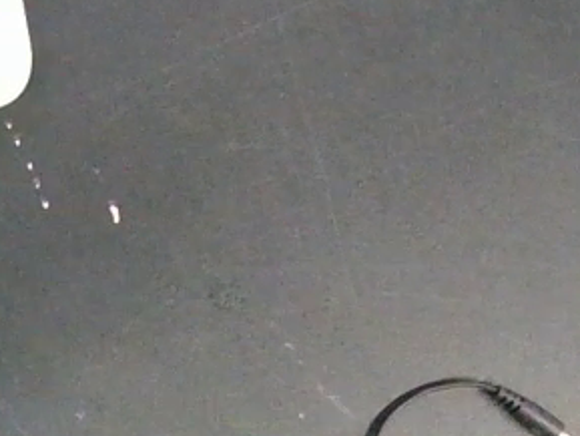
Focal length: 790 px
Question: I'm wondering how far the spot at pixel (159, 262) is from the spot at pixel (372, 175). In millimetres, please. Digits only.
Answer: 77

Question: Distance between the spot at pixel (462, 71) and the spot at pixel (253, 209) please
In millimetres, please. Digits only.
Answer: 94

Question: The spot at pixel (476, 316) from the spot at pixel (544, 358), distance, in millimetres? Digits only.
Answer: 29

